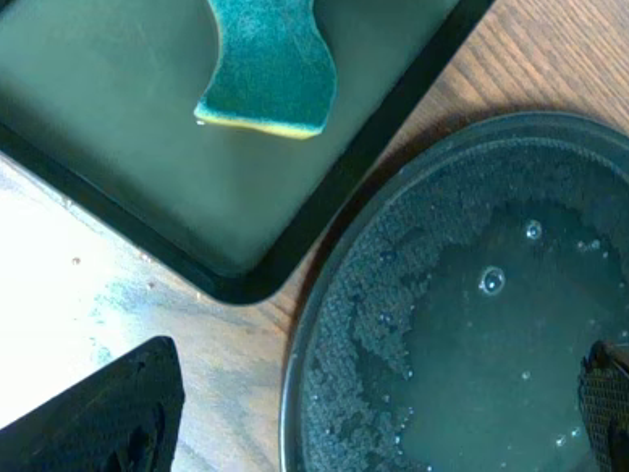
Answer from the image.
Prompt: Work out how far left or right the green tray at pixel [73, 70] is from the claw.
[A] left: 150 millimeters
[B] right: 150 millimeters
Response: A

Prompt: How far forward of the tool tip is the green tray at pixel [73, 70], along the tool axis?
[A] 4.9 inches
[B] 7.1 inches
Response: B

